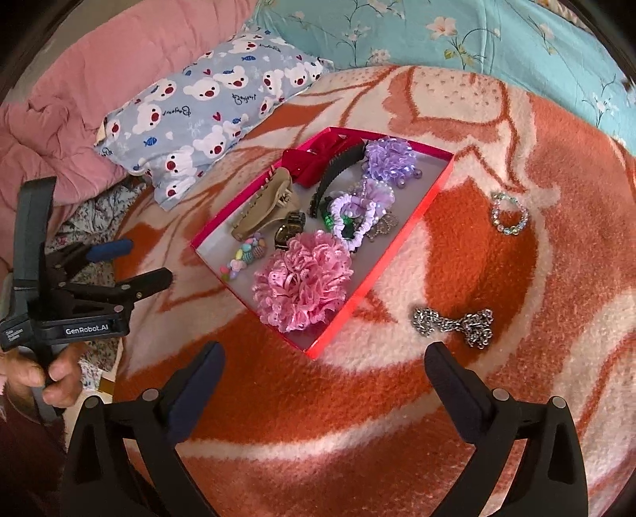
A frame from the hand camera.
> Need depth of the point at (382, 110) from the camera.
37.4 centimetres
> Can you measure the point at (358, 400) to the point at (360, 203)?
18.0 centimetres
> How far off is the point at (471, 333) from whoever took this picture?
17.6 centimetres
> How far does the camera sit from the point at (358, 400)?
16.9 centimetres
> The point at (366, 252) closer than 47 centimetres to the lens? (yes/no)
yes
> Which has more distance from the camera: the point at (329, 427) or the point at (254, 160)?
the point at (254, 160)
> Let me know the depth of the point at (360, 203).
23.4 centimetres
